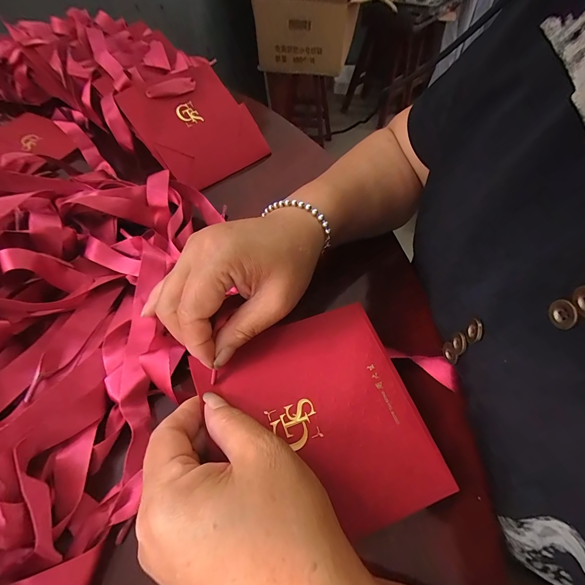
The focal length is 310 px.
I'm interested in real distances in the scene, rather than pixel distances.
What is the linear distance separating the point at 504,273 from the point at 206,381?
0.641ft

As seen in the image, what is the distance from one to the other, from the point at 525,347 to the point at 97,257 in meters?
0.323

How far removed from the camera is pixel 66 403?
210mm

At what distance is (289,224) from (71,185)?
0.925 ft

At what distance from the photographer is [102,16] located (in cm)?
43.1

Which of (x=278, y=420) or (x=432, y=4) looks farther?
(x=432, y=4)

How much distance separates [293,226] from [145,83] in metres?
0.320

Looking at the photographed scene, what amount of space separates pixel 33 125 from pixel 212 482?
0.558 m

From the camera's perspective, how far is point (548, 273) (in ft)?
0.545

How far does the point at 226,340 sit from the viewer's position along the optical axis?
0.640 feet

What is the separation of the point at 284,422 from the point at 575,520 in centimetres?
16.8

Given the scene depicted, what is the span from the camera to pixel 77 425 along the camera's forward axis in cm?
21.0

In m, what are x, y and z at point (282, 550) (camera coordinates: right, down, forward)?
(-0.004, 0.093, 0.110)

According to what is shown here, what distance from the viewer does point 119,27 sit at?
45.8cm

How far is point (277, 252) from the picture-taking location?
18.6 centimetres

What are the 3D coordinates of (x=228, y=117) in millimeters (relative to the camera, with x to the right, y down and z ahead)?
(-84, -231, 406)

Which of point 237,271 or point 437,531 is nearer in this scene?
point 237,271

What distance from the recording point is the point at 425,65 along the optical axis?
2166 mm

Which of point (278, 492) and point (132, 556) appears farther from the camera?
point (132, 556)

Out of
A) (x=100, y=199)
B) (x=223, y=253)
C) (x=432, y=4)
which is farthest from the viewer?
(x=432, y=4)

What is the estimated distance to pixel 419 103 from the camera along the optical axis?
0.288 metres

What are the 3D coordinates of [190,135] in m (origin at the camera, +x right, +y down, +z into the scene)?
(-0.128, -0.196, 0.385)

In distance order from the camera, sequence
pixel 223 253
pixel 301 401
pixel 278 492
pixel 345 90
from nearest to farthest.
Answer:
pixel 278 492
pixel 223 253
pixel 301 401
pixel 345 90
